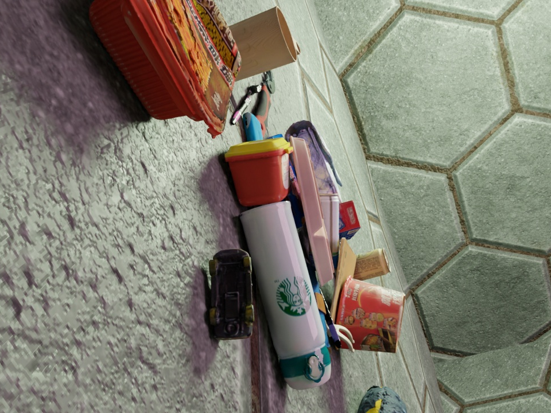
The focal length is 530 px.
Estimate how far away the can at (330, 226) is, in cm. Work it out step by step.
Opposite edges: (334, 193), (334, 269)
Actual size across the line of sight ≈ 13.3 cm
Size in pixels = 269 - 193 = 76 px
Depth = focal length · actual size / size in pixels = 530 · 13.3 / 76 = 92.8 cm
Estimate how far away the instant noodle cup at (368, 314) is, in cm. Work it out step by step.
Opposite edges: (333, 317), (399, 336)
Actual size across the line of sight ≈ 12.4 cm
Size in pixels = √((399 - 333)² + (336 - 317)²) = 69 px
Depth = focal length · actual size / size in pixels = 530 · 12.4 / 69 = 95.2 cm
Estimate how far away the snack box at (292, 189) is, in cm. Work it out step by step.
Opposite edges: (275, 134), (305, 228)
Actual size across the line of sight ≈ 16.8 cm
Size in pixels = √((305 - 275)² + (228 - 134)²) = 99 px
Depth = focal length · actual size / size in pixels = 530 · 16.8 / 99 = 89.9 cm
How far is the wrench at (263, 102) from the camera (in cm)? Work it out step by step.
Opposite edges: (269, 70), (262, 134)
Actual size across the line of sight ≈ 11.5 cm
Size in pixels = √((269 - 262)² + (134 - 70)²) = 64 px
Depth = focal length · actual size / size in pixels = 530 · 11.5 / 64 = 95.2 cm
